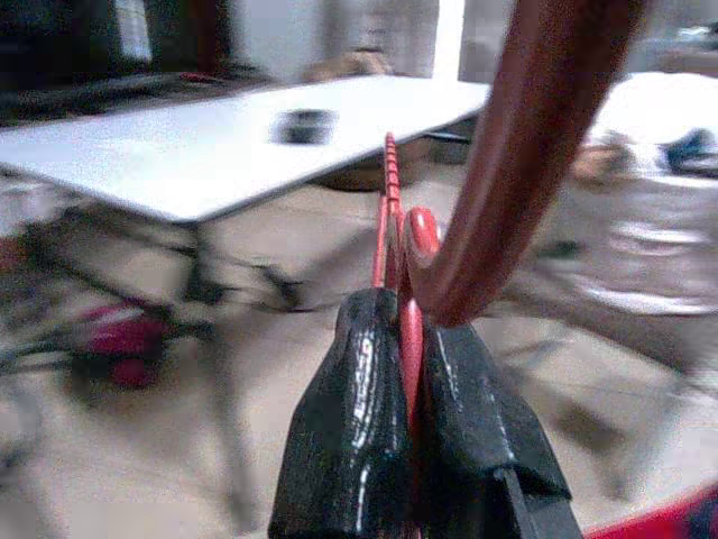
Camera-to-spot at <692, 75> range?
Around 771 mm.

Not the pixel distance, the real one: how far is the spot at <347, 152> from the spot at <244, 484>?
Around 606 mm.

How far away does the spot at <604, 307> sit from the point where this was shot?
Around 808 mm.

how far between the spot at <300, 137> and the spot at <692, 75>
Around 684 mm.

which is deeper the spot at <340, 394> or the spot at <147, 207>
The spot at <147, 207>.

